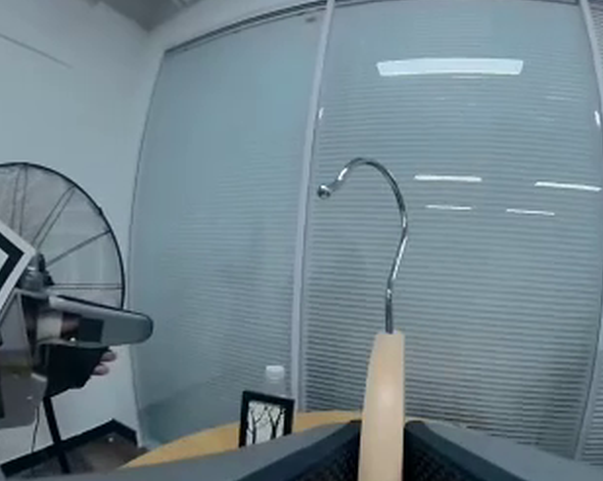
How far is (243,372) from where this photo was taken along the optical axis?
1196mm

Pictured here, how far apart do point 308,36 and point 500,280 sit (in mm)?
1286

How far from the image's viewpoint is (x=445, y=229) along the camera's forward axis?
34.11 inches

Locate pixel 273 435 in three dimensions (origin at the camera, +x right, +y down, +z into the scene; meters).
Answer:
(-0.076, 0.378, 0.526)

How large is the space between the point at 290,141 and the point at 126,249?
3.584 ft

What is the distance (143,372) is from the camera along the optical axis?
1534mm

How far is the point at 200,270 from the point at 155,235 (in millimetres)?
379

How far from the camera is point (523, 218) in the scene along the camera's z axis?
745mm

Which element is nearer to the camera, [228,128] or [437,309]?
[437,309]

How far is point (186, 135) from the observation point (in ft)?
4.92

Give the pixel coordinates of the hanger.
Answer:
[384,413]

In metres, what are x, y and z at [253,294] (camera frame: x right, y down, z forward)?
(-0.195, 0.210, 1.199)

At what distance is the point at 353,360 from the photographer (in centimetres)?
97.5

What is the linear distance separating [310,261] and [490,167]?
2.314 feet

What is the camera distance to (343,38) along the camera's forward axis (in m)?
1.14

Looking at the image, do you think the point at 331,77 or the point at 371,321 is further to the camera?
the point at 331,77

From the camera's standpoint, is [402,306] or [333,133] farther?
[333,133]

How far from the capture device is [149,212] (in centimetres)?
157.5
